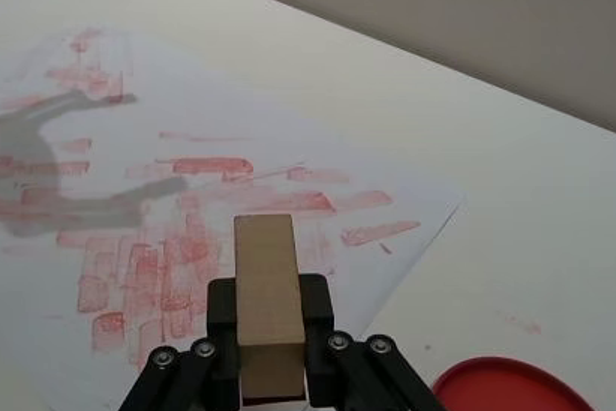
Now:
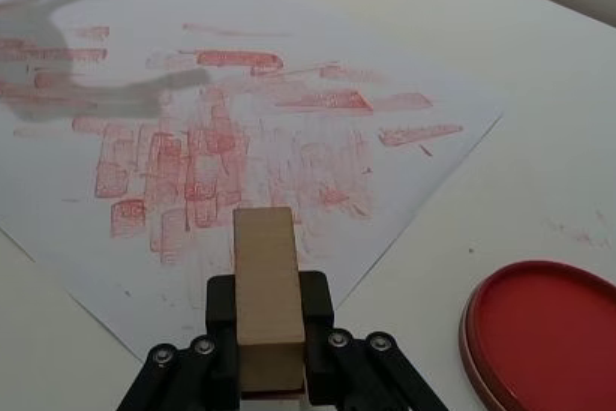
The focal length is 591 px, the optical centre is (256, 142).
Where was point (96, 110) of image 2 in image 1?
[79, 224]
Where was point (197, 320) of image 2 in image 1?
out of view
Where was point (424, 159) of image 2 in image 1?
[385, 257]
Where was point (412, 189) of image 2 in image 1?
[373, 288]
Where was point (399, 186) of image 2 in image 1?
[361, 286]
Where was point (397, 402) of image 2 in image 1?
on the gripper
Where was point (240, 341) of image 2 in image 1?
on the gripper
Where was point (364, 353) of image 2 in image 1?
on the gripper
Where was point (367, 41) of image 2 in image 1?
[332, 140]
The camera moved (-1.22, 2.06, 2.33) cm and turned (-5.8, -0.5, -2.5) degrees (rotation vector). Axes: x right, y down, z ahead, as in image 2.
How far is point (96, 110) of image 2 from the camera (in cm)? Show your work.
In image 1: (79, 224)
Lens distortion: small
With the camera's turn undone = (79, 224) rotated by (5.8, 0.5, 2.5) degrees = (84, 156)
Disparity in y = 156 - 110 = 46 px
Pixels from centre = 156 - 142 = 14 px
Depth = (focal length · move down - pixels from centre · move ahead) / disparity = (591 · 2.06 - 14 · 2.33) / 46 = (1217.46 - 32.62) / 46 = 1184.84 / 46 = 25.8 cm
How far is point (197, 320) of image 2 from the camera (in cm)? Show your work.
In image 1: out of view, so can't triangulate
Depth ≈ 18.7 cm
